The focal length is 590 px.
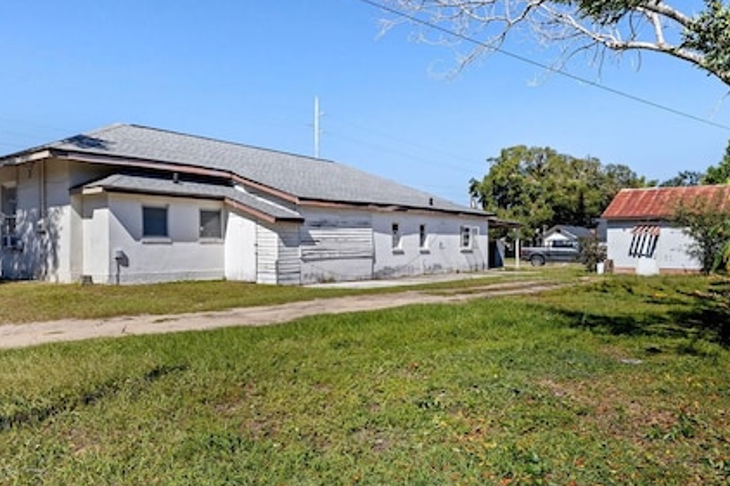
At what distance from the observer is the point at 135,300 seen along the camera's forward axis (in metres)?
13.5

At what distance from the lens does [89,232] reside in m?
17.3

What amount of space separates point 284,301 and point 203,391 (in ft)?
27.6

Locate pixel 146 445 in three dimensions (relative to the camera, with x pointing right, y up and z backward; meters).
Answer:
(-1.57, -1.45, -4.23)

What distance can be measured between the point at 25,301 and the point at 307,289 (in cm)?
719

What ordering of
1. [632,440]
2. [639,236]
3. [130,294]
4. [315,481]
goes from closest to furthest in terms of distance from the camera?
1. [315,481]
2. [632,440]
3. [130,294]
4. [639,236]

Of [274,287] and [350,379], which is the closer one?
[350,379]

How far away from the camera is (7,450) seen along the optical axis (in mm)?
4136

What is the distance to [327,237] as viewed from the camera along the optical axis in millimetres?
21026

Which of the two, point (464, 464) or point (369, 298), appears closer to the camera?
point (464, 464)

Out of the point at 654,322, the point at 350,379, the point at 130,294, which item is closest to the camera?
the point at 350,379

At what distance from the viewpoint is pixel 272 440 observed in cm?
442

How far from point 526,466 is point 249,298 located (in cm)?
1119

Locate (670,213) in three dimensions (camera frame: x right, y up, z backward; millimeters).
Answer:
(15132, 1444, -29160)

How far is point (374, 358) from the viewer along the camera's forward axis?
707 cm

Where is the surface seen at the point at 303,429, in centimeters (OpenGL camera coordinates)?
(-48, -147, -462)

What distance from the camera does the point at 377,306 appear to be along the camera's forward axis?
13.0 meters

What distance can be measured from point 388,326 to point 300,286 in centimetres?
926

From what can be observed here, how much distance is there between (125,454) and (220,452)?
2.12ft

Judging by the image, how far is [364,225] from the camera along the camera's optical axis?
74.8ft

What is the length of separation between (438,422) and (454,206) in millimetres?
24524

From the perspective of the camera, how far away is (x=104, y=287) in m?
15.8

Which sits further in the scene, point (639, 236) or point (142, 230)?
point (639, 236)
